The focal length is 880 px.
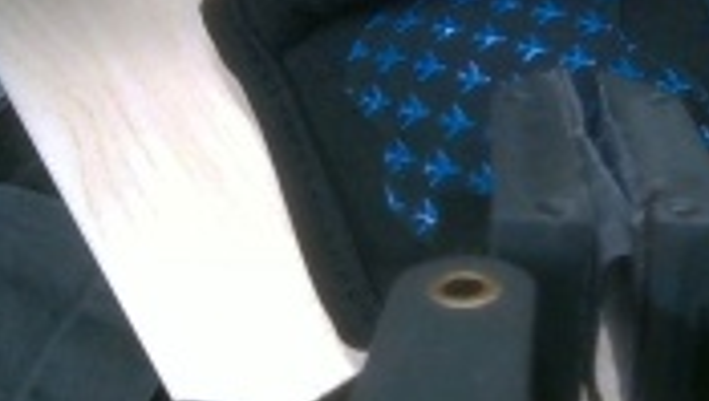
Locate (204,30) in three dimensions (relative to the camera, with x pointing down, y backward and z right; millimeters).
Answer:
(-30, -158, -26)

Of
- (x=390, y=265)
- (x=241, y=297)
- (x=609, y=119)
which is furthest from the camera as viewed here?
(x=241, y=297)

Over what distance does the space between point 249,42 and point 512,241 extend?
8.4 cm

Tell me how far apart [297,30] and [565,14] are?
44mm

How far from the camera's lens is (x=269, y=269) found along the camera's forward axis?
0.442ft

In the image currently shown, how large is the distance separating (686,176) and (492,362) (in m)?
0.027

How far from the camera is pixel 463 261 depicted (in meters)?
0.071

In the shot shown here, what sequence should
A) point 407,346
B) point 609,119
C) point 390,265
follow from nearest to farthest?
point 407,346 → point 609,119 → point 390,265

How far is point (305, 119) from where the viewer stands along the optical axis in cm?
13.5

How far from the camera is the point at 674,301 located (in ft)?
0.232

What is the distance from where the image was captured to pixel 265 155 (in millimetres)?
142

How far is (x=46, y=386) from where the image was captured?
0.849ft

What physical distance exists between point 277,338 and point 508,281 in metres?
0.067

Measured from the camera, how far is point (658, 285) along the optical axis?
0.232 feet

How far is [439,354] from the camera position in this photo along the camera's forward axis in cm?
6.2

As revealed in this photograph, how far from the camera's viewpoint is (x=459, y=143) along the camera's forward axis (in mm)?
102

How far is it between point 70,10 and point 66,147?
0.031 metres

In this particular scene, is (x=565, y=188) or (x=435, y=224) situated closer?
(x=565, y=188)

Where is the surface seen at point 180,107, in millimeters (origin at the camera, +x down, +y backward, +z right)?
(-16, -154, -29)

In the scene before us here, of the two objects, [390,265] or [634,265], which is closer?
[634,265]

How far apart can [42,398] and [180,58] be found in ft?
0.444

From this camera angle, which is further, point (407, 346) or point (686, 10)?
point (686, 10)

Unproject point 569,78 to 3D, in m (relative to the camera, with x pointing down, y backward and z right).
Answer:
(-0.013, -0.095, 0.024)
